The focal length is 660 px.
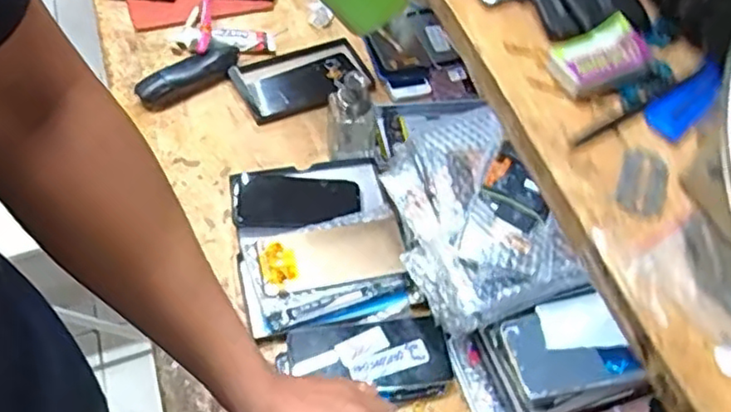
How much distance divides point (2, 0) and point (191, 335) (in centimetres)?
23.0

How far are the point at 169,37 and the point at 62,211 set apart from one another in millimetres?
556

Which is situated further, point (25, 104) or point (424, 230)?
point (424, 230)

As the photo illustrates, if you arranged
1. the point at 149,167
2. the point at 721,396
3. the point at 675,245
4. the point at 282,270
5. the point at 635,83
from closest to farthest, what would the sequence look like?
the point at 721,396 → the point at 675,245 → the point at 635,83 → the point at 149,167 → the point at 282,270

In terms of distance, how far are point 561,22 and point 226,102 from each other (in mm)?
562

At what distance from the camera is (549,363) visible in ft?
1.968

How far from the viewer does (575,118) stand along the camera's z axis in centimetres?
34.2

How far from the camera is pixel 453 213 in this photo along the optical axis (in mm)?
622

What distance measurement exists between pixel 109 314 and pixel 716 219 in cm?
120.2

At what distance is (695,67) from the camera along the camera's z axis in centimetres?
36.7

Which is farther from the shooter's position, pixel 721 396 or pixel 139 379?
pixel 139 379

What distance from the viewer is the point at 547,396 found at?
0.561m

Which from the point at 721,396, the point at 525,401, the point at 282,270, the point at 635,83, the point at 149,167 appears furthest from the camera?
the point at 282,270

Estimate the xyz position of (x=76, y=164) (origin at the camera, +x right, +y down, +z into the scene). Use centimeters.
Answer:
(-16.6, -2.4, 38.1)

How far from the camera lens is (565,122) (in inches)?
13.41

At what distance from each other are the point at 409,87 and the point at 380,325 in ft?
1.143

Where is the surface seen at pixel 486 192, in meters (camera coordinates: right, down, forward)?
(0.111, -0.013, 0.609)

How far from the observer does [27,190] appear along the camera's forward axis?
377 mm

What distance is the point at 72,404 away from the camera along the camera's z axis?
0.697m

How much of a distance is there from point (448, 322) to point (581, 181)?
0.350 metres

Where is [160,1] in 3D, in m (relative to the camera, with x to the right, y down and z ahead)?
(-0.286, -0.286, 0.927)

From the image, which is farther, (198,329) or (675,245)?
(198,329)

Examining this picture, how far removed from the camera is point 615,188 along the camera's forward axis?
317 millimetres
